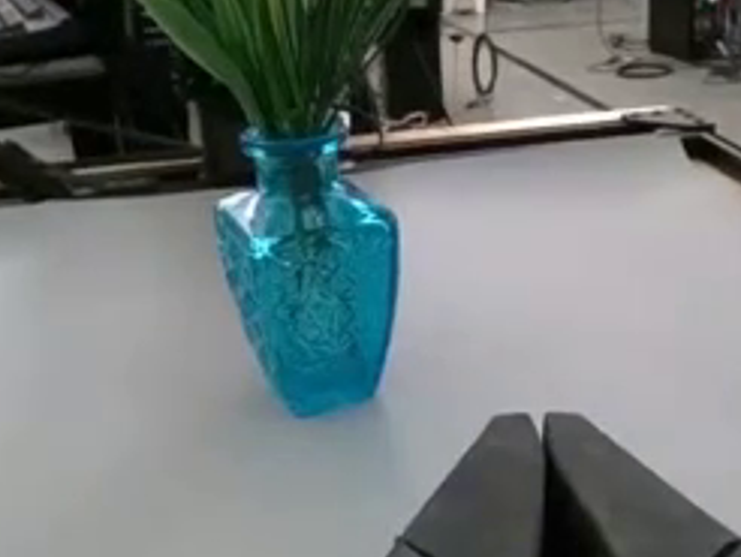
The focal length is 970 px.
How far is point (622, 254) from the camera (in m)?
0.601
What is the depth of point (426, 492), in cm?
38.2
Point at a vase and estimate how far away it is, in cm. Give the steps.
Location: (308, 239)
Opposite edges: (305, 140), (305, 413)
Span in pixels = 413 - 140 = 273 px
Physical span: about 12.7 cm
Depth = focal length * physical span / span in pixels = 970 * 12.7 / 273 = 45.1 cm
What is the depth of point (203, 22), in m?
0.360
